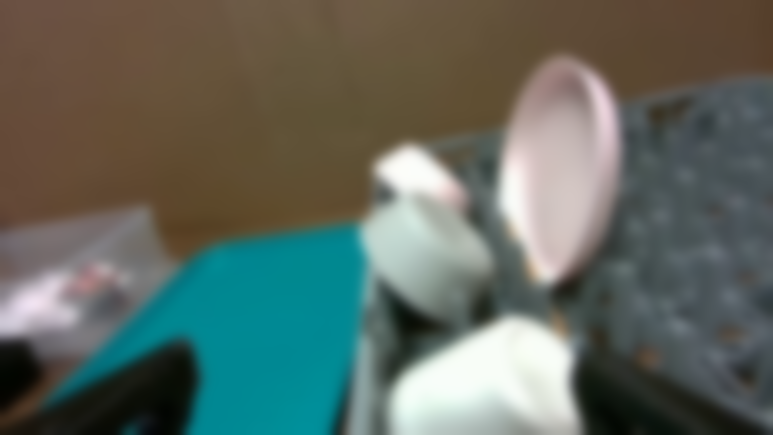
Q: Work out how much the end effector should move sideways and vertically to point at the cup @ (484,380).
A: Move 4.5 cm to the right and 6.9 cm down to align with the cup @ (484,380).
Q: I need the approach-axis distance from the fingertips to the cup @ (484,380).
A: Roughly 5.7 cm.
